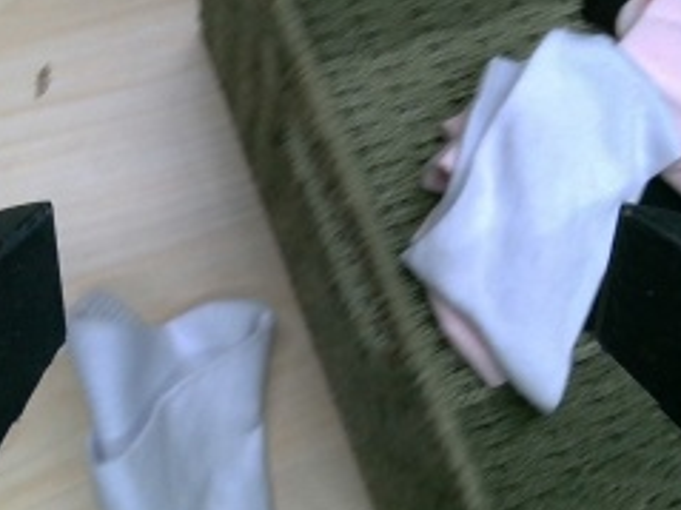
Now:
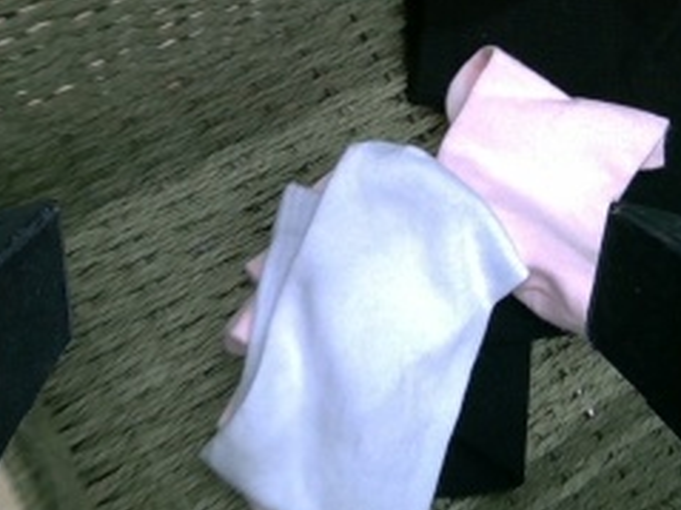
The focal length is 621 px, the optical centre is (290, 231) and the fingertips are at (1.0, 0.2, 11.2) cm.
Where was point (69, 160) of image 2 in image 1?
[308, 21]
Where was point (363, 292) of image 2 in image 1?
[551, 141]
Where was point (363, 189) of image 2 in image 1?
[560, 61]
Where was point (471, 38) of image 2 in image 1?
out of view
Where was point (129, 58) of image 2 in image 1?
out of view
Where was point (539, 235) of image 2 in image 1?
out of view
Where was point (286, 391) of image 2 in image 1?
[481, 210]
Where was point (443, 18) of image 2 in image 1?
out of view
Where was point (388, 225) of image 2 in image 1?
[577, 94]
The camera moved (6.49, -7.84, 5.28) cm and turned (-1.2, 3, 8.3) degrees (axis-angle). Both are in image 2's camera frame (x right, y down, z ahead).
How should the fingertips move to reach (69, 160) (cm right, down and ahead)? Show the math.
In image 1: (308, 21)
Lens distortion: small
Corrected for the turn = (308, 21) rotated by (1.2, -3, -8.3) degrees = (244, 8)
Parallax in x = 244 − 69 = 175 px
Pixels from centre = 244 − 290 = -46 px
Depth = (focal length × move right − pixels from centre × move ahead) ÷ parallax = (621 × 6.49 − (-46) × 5.28) ÷ 175 = (4030.29 − (-242.88)) ÷ 175 = 4273.17 ÷ 175 = 24.4 cm
Right of the camera = (x − centre x) × depth ÷ focal length = (69 − 290) × 24.4 ÷ 621 = -8.7 cm
Down from the camera = (y − centre y) × depth ÷ focal length = (160 − 231) × 24.4 ÷ 621 = -2.8 cm
From the fingertips = (right, down, depth) − fingertips = (-8.7, -2.8, 24.4) − (1.0, 0.2, 11.2) = (-9.7, -3.0, 13.2) cm
Between the fingers? no
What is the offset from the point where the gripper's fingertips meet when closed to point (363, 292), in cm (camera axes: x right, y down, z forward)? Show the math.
In image 1: (551, 141)
Lens distortion: small
Corrected for the turn = (551, 141) rotated by (1.2, -3, -8.3) degrees = (498, 96)
Parallax in y = 96 − 292 = -196 px
Pixels from centre = 96 − 231 = -135 px
Depth = (focal length × move down − pixels from centre × move ahead) ÷ parallax = (621 × (-7.84) − (-135) × 5.28) ÷ (-196) = (-4868.64 − (-712.8)) ÷ (-196) = -4155.84 ÷ (-196) = 21.2 cm
Right of the camera = (x − centre x) × depth ÷ focal length = (363 − 290) × 21.2 ÷ 621 = 2.5 cm
Down from the camera = (y − centre y) × depth ÷ focal length = (292 − 231) × 21.2 ÷ 621 = 2.1 cm
From the fingertips = (right, down, depth) − fingertips = (2.5, 2.1, 21.2) − (1.0, 0.2, 11.2) = (1.5, 1.9, 10.0) cm
Between the fingers? no
